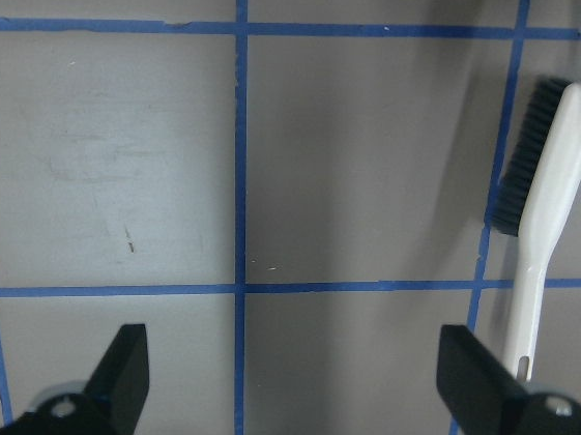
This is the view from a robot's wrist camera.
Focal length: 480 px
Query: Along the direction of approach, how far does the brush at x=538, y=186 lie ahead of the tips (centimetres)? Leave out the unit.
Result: 25.3
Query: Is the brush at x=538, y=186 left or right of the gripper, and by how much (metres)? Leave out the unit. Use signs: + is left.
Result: -0.214
